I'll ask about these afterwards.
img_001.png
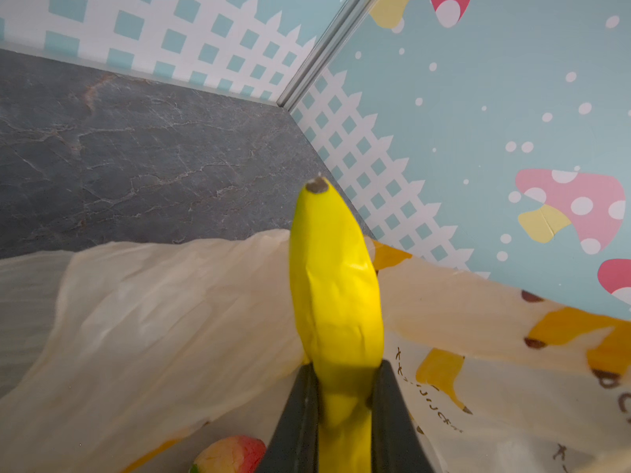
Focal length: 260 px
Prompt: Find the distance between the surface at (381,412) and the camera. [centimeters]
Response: Close to 7.1 cm.

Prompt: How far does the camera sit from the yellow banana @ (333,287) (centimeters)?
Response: Looks like 7.5 cm.

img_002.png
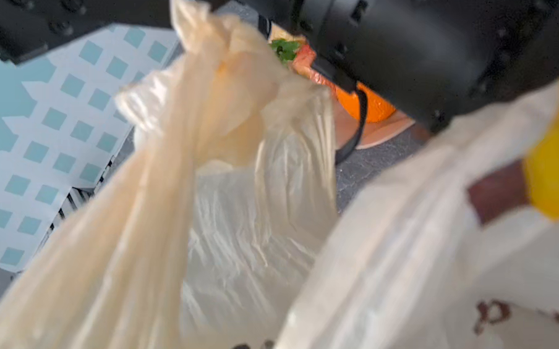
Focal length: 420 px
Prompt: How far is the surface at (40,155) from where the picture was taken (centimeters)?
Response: Somewhere near 65.6 cm.

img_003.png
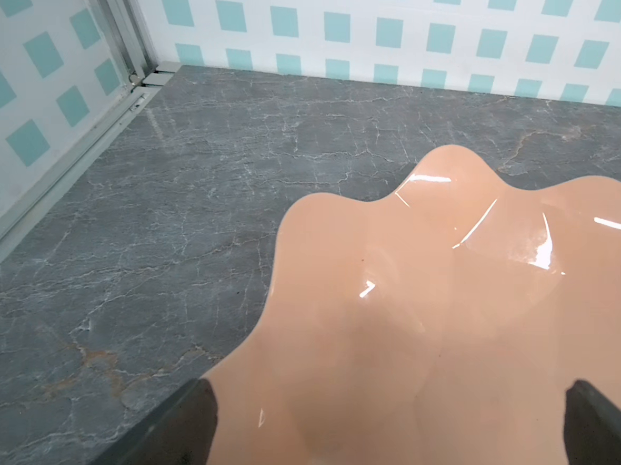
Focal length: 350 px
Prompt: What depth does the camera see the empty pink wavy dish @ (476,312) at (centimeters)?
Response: Roughly 19.2 cm from the viewpoint.

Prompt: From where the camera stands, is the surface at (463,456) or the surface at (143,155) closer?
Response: Should be the surface at (463,456).

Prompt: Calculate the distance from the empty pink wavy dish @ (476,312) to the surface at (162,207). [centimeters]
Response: Close to 22.7 cm.

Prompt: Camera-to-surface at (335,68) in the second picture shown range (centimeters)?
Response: 12.8 cm.

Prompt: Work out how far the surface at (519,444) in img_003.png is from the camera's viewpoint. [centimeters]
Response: That's 15.3 cm.

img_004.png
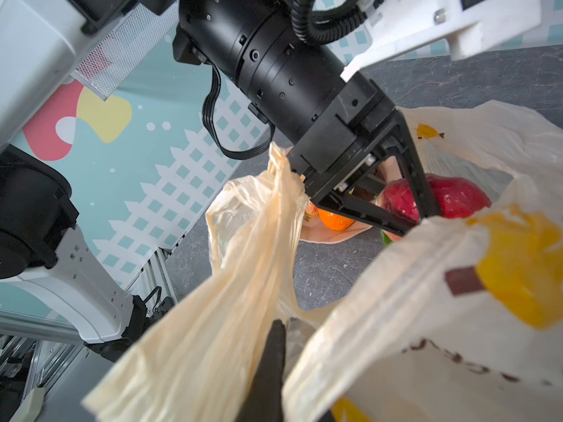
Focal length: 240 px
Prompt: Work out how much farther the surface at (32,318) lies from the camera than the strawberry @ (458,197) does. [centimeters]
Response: Around 47.3 cm deeper.

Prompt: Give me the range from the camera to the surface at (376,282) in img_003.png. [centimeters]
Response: I'd say 19.9 cm.

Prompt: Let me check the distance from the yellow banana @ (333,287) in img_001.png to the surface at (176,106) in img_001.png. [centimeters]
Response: 42.9 cm or so.

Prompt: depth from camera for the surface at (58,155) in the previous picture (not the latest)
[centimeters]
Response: Roughly 39.7 cm from the viewpoint.

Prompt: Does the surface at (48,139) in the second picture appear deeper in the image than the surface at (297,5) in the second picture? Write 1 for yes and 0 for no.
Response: 1

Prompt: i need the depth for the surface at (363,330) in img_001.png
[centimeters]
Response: I'd estimate 8.0 cm.

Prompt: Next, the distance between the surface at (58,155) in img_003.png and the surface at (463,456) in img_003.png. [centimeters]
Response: The distance is about 42.3 cm.

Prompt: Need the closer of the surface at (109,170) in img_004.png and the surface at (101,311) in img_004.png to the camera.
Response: The surface at (101,311) in img_004.png, I think.

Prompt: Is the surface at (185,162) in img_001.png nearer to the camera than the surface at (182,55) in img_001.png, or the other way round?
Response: Looks like the surface at (185,162) in img_001.png.

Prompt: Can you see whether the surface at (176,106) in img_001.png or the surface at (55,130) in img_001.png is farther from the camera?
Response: Farther: the surface at (176,106) in img_001.png

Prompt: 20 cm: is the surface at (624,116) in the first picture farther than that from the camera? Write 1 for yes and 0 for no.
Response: 1

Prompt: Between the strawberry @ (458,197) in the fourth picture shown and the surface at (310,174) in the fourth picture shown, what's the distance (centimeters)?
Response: Around 8.9 cm, point to point.

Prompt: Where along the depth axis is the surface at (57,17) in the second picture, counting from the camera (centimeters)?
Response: About 11.0 cm from the camera.

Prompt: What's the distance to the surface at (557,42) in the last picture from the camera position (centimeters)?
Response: The depth is 35.0 cm.

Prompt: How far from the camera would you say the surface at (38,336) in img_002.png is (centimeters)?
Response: Somewhere near 6.5 cm.

